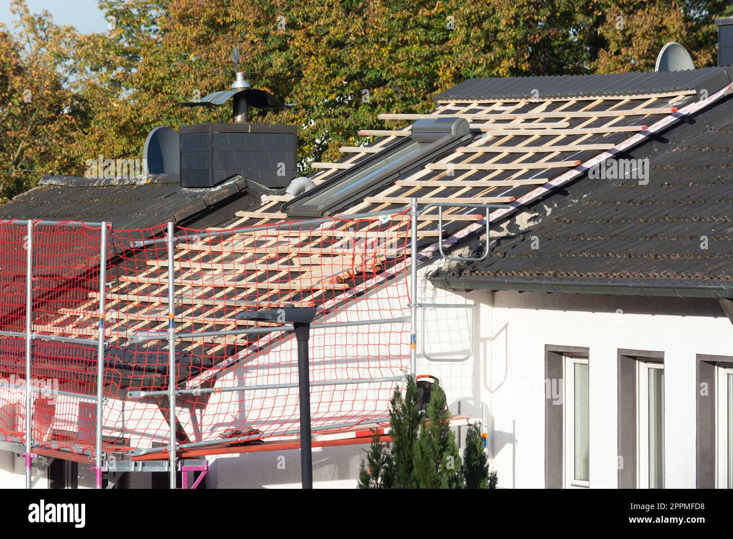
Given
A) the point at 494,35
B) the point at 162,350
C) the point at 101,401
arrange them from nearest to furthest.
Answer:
1. the point at 101,401
2. the point at 162,350
3. the point at 494,35

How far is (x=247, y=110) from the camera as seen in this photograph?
34062 mm

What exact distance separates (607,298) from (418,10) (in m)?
48.9

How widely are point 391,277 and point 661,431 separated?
3006 mm

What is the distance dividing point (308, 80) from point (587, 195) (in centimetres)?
4147

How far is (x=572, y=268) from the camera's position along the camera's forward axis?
19.0 m

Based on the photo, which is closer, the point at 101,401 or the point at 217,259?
the point at 101,401

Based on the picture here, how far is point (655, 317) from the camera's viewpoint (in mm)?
18453

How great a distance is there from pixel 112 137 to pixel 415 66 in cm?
1277

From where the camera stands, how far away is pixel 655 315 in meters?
18.5

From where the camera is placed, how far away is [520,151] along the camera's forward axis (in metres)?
24.2

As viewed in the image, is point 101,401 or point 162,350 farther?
point 162,350

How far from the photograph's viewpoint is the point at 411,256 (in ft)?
63.2

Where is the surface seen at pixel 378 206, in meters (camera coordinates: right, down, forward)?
(0.12, -0.66, 23.64)

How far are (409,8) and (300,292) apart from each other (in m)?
47.5

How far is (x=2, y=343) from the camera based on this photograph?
77.4 feet

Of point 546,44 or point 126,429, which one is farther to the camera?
point 546,44

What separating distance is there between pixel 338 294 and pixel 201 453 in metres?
3.06

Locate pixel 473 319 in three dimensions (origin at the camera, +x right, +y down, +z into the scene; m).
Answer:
(0.99, 0.47, 20.75)

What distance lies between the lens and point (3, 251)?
27062 millimetres

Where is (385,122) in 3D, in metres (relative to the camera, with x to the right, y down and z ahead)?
(0.55, -4.30, 65.87)

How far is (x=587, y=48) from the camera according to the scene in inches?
2844

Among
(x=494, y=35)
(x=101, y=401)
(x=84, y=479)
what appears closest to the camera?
(x=101, y=401)
